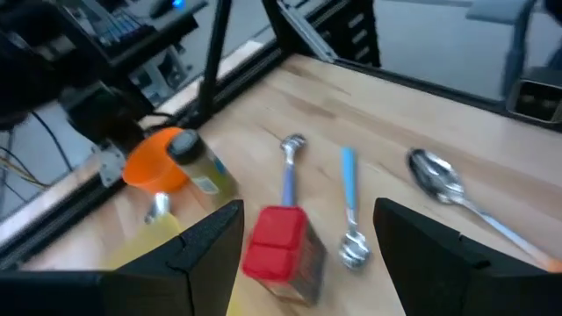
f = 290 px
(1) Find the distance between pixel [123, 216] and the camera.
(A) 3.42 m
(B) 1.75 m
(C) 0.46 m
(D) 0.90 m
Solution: (C)
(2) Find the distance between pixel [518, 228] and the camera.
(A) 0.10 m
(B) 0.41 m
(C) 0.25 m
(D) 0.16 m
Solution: (C)
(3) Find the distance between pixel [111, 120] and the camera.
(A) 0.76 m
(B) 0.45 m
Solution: (B)
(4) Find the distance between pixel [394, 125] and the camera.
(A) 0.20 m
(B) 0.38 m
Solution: (B)
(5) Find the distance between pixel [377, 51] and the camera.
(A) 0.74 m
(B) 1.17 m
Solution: (A)
